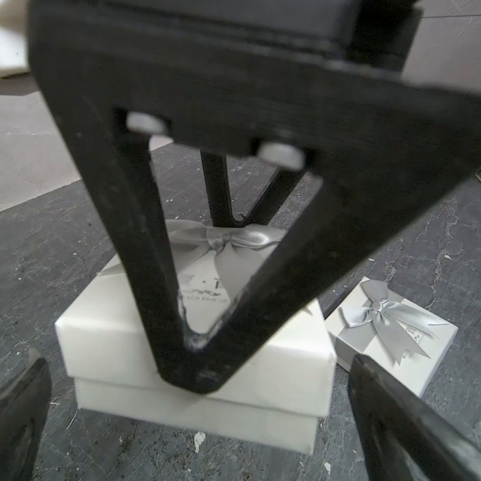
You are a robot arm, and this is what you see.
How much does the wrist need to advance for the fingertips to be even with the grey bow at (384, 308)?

12.9cm

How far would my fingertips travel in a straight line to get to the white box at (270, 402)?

2.4cm

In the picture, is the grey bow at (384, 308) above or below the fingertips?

above

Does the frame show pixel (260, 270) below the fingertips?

no

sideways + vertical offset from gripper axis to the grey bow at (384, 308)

right by 15.7cm; down by 9.8cm

